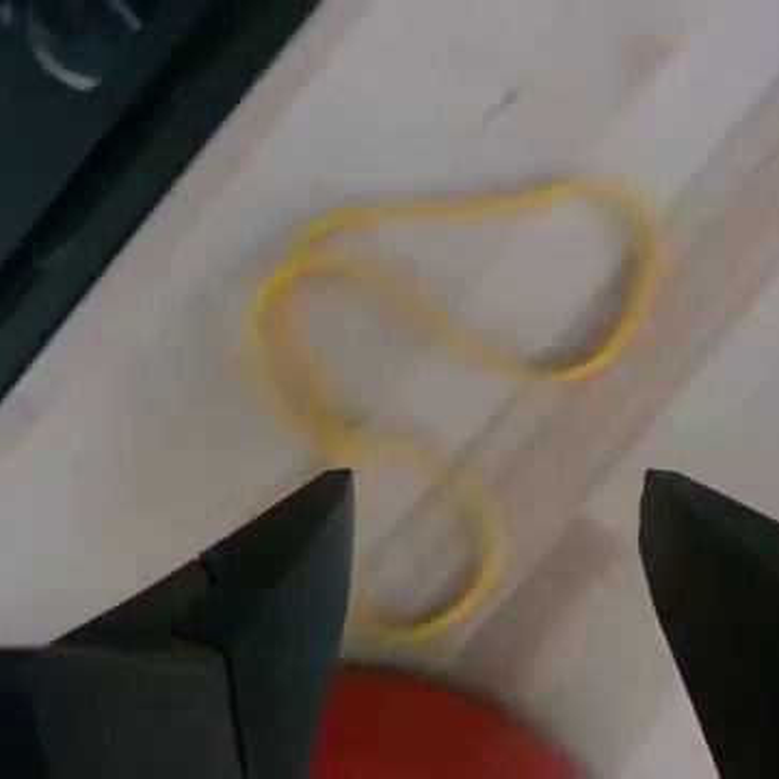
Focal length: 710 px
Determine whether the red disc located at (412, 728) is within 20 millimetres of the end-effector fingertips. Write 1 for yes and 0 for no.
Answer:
0
